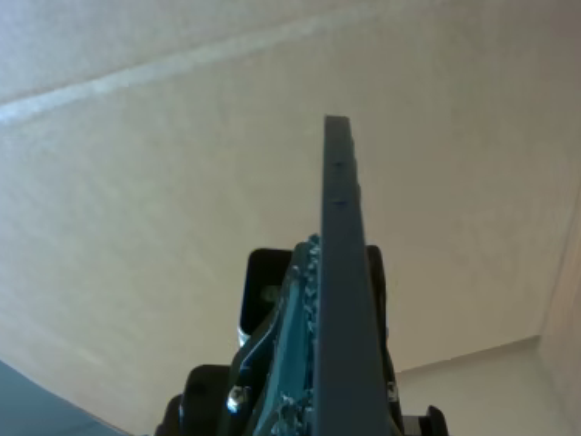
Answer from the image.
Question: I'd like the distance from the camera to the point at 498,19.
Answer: Approx. 399 millimeters.

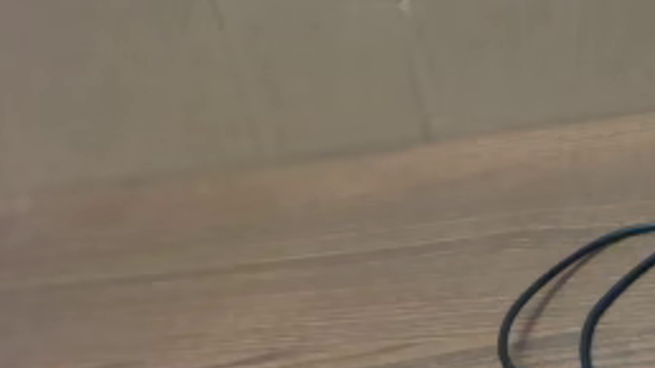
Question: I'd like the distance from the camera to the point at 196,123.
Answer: Approx. 723 millimeters.

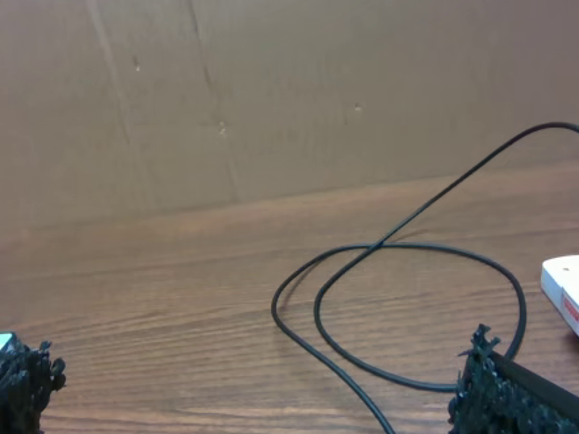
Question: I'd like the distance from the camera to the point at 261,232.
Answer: Approx. 560 millimeters.

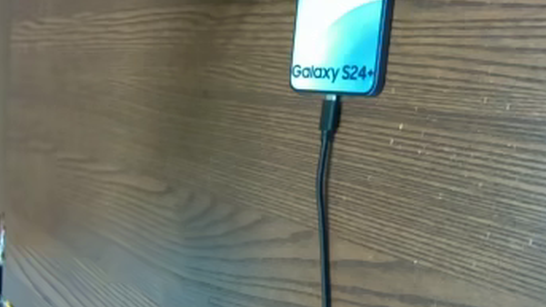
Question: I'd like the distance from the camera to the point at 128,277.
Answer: Approx. 545 millimeters.

